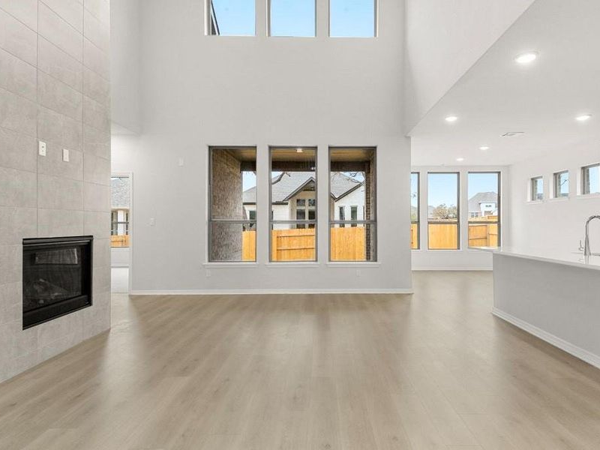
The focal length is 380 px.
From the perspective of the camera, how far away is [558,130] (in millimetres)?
5874

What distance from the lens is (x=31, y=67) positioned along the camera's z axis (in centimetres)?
320

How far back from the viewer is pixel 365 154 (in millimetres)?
6594

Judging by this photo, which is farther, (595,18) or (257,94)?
(257,94)

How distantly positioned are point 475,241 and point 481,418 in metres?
8.03

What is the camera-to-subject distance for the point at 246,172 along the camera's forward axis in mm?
6658

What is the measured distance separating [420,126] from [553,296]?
313 cm

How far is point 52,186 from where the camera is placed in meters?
3.44

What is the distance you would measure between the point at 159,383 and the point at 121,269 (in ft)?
27.3

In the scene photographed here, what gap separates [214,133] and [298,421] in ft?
17.0

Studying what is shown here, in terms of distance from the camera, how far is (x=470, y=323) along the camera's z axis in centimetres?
434

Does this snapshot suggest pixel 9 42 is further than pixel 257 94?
No

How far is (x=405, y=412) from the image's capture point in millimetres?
2293

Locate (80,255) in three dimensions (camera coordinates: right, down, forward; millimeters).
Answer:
(-2198, 305, 3950)

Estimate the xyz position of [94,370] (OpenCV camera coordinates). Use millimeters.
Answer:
(-1610, 1142, 3090)

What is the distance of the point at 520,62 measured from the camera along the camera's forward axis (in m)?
3.43

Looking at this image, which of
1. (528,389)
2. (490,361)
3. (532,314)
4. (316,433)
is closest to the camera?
(316,433)

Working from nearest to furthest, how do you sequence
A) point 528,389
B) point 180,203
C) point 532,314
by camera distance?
point 528,389
point 532,314
point 180,203

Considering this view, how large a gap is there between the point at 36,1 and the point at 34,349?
285 centimetres

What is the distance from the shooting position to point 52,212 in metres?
3.45

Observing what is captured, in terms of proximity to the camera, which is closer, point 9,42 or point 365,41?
point 9,42

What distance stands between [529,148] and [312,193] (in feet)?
14.6

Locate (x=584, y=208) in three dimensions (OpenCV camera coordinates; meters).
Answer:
(5.18, -0.29, 6.80)
